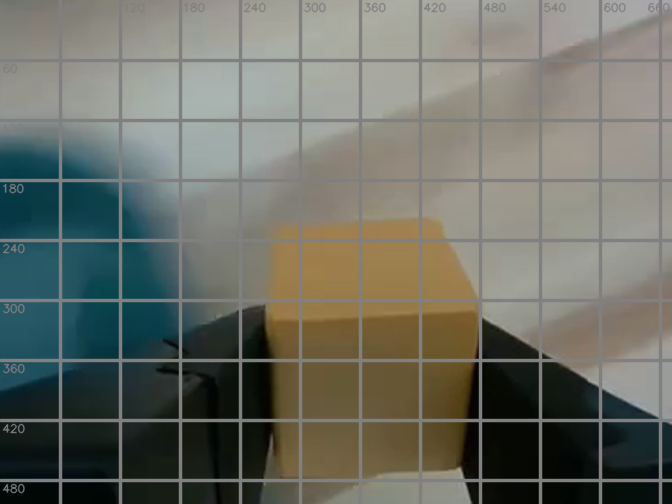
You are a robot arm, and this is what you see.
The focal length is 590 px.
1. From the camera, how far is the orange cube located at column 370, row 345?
That's 8.2 cm.
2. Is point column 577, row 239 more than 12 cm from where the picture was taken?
Yes
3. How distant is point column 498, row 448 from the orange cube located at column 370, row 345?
Around 2.1 cm, point to point.
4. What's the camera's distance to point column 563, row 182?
Estimated at 25.4 cm.
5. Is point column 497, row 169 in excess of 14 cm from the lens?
Yes
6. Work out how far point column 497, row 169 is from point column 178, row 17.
About 13.9 cm.
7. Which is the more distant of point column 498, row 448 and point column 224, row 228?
I think point column 224, row 228.
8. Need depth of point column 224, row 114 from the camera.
22.1 cm, roughly.
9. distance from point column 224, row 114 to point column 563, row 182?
roughly 14.3 cm
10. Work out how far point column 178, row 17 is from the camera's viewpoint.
Looks like 21.6 cm.
